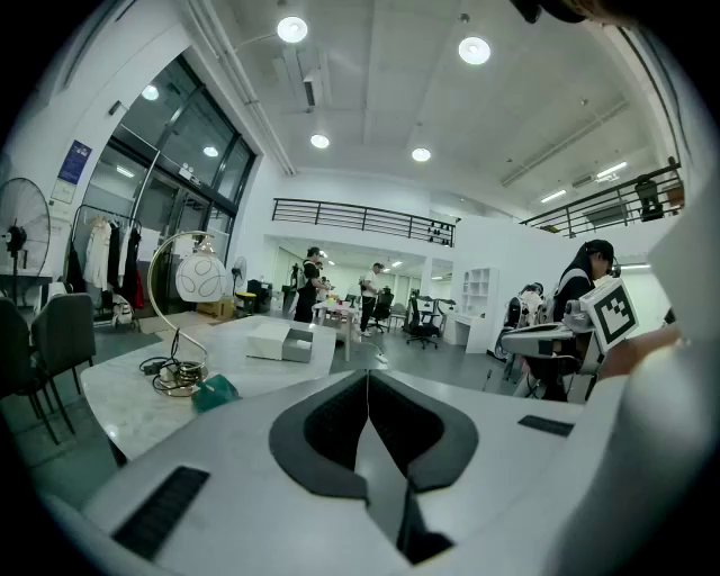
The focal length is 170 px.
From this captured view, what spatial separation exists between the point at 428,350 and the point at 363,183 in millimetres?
5259

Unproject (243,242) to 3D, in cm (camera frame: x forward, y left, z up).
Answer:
(388.5, 318.3, 120.9)

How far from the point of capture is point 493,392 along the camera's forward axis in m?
1.58

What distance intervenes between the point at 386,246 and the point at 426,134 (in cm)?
364.5

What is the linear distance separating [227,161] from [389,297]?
17.526 feet

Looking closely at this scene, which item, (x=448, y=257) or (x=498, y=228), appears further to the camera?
(x=448, y=257)

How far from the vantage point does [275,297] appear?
15.981 feet

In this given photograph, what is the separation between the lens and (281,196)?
4.99 metres

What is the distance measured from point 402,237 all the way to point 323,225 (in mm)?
2387

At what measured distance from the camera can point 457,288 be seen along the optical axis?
14.747 ft

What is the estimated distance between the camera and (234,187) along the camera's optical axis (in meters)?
3.40

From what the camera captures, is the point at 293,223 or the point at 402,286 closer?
the point at 293,223

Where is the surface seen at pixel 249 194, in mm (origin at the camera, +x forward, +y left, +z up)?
(3660, 3024, 2488)

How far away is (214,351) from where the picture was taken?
49.0cm

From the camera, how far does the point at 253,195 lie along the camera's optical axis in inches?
150.11

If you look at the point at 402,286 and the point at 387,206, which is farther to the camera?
the point at 402,286

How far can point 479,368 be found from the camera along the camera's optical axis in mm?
2312
